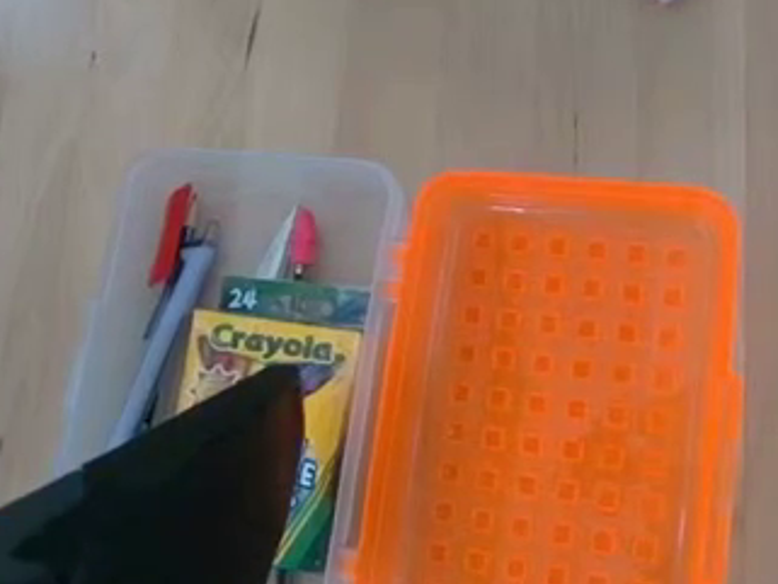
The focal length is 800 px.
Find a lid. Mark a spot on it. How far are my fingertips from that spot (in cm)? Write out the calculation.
Where the fingertips would meet: pixel (583, 413), depth ≈ 10.9 cm
Lid: pixel (558, 437), depth ≈ 33.4 cm
Forward = object depth - fingertip depth = 33.4 - 10.9 = 22.5 cm
Right of the fingertips ≈ 1.1 cm
Down from the fingertips ≈ 4.8 cm
Straight-line distance = √(forward² + right² + down²) = √(22.5² + 1.1² + 4.8²) = 23.0 cm
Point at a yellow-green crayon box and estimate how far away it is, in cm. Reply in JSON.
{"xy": [323, 376], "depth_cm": 32.3}
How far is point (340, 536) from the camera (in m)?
0.319
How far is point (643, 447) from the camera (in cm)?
32.7
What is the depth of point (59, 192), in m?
0.400
